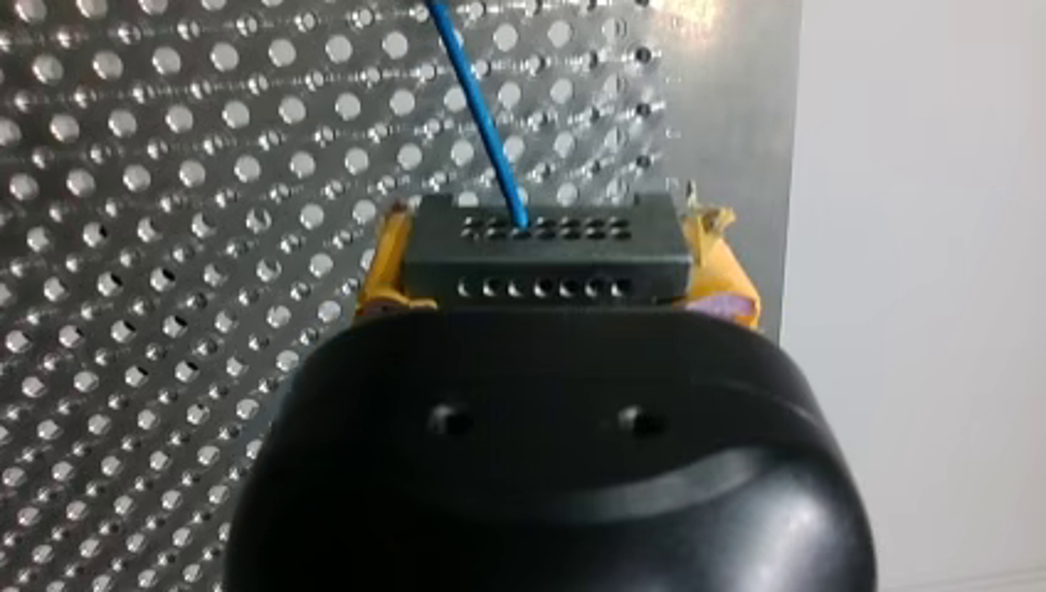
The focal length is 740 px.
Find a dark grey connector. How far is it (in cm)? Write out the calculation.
Location: (543, 252)
Opposite edges: (405, 250), (687, 250)
Apparent size = 687 − 405 = 282 px
Real size ≈ 4.2 cm
Distance = focal length × real size ÷ apparent size = 740 × 4.2 ÷ 282 = 11.0 cm
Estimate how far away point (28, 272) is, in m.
0.28
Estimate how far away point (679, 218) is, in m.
0.12
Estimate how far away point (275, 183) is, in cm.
28.0
